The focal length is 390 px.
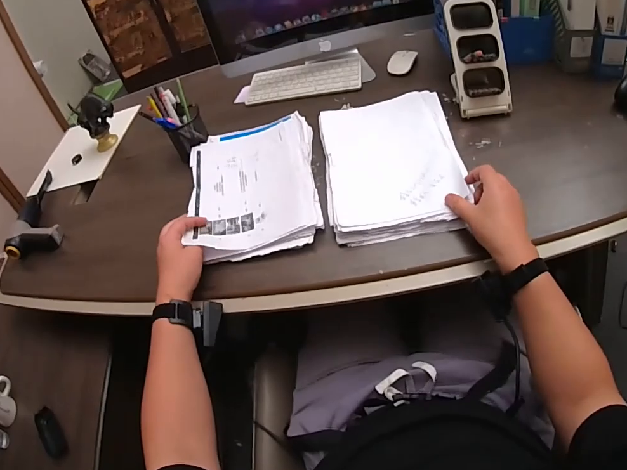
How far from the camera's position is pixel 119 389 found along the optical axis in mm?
646

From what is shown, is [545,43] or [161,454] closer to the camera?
[161,454]

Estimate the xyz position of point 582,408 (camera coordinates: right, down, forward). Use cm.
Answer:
(28.9, 20.6, 32.6)

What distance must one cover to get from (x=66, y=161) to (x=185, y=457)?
3.079 ft

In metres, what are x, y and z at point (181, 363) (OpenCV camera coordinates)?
(-0.166, 0.169, 0.463)

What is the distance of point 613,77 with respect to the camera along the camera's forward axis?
2.146ft

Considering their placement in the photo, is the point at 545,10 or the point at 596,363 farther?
the point at 545,10

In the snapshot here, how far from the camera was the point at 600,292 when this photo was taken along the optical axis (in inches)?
33.76

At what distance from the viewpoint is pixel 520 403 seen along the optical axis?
47.1 cm

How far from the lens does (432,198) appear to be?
0.573m

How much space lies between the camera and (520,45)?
28.93 inches

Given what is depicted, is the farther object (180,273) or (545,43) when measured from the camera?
(545,43)

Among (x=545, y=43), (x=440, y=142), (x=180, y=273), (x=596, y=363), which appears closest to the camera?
(x=596, y=363)

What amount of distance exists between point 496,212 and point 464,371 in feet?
0.790

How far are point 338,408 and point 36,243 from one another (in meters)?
0.724

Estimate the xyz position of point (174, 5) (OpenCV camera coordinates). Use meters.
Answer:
(-0.979, -1.544, 2.232)

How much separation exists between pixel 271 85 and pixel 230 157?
27.3 centimetres

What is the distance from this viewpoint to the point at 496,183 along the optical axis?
48.7 centimetres

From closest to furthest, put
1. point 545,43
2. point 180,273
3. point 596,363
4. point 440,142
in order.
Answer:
point 596,363
point 180,273
point 440,142
point 545,43

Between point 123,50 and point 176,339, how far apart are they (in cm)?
268.0

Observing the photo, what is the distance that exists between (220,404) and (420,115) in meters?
0.916

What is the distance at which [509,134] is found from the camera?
2.121 ft

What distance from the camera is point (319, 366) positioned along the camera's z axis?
66.2cm
